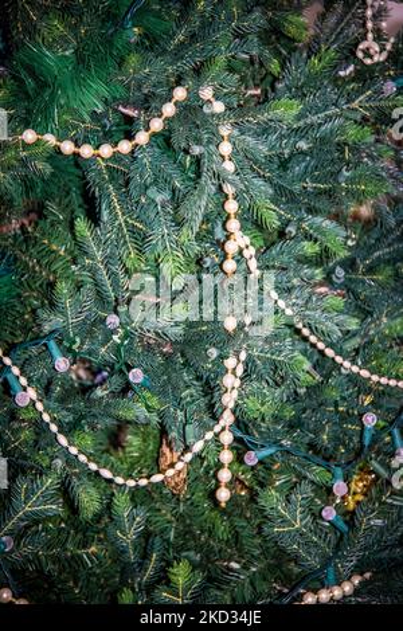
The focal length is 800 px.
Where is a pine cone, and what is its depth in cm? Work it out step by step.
Pixel: (168, 463)
Edges: (163, 437), (182, 494)
Span in pixels = sqrt((182 - 163)**2 + (494 - 437)**2) = 60 px
Real span ~ 6.0 cm
Depth = focal length * real span / span in pixels = 800 * 6.0 / 60 = 80.0 cm
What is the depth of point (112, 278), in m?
0.718
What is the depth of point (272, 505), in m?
0.735
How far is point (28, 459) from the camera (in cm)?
75.0
